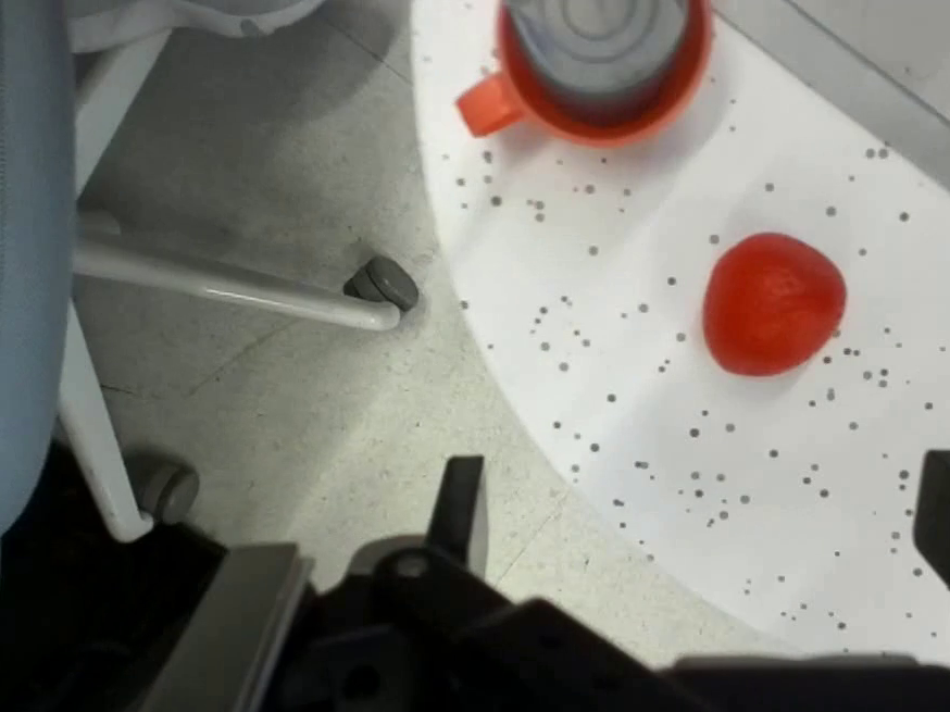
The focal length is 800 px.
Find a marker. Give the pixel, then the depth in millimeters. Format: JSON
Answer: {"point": null, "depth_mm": null}
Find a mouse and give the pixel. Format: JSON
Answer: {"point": null}
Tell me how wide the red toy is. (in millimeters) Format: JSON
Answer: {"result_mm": 42}
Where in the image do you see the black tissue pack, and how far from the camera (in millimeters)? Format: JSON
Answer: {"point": null, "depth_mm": null}
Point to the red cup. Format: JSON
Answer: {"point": [598, 133]}
